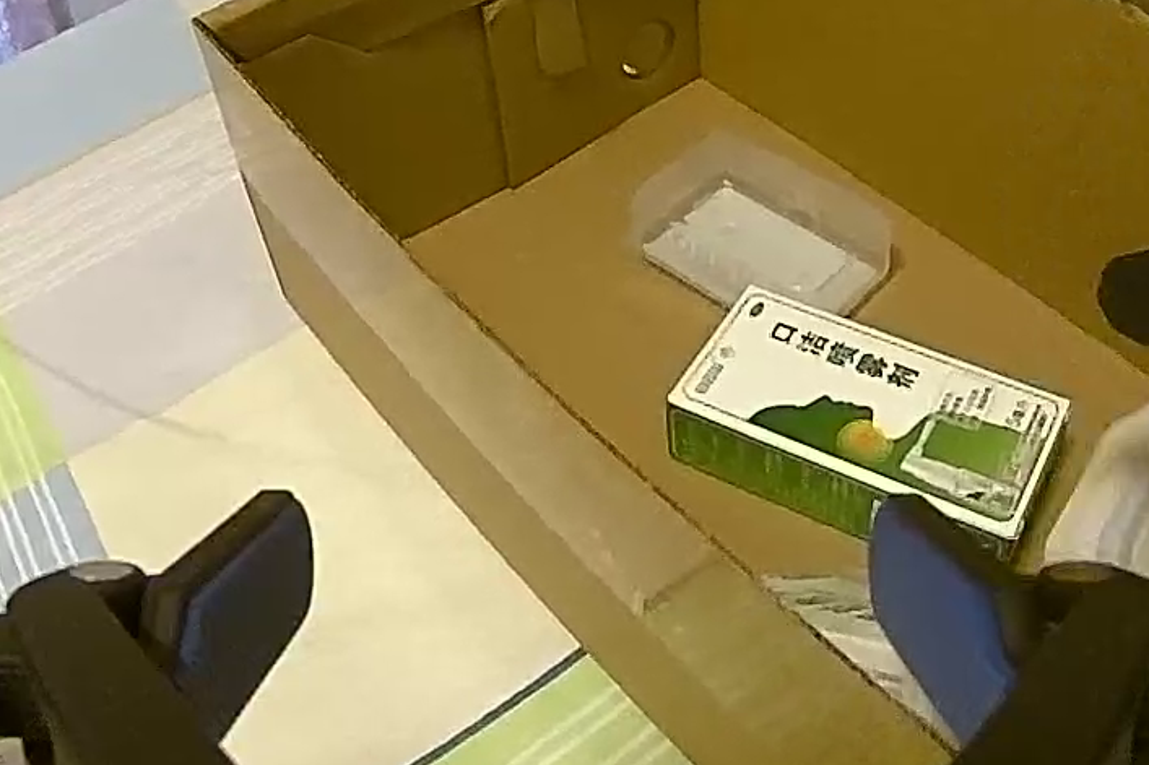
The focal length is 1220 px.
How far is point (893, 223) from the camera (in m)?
0.450
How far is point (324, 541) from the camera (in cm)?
37.1
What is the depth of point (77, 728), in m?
0.072
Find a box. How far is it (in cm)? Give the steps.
Location: (829, 418)
Opposite edges: (827, 523), (895, 339)
Size in the image = √((895 - 827)² + (523 - 339)²) = 196 px
Actual size ≈ 6.0 cm
Distance = focal length · actual size / size in the image = 1220 · 6.0 / 196 = 37.3 cm
